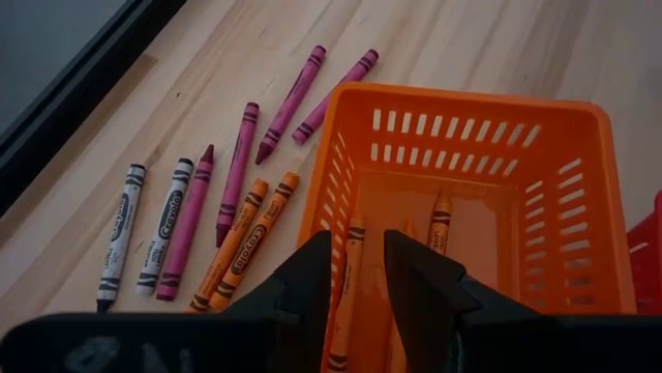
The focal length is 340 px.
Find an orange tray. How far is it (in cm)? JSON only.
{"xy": [564, 155], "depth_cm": 14.5}
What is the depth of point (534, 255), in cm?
15.8
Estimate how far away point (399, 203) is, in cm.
18.2
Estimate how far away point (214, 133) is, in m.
0.213
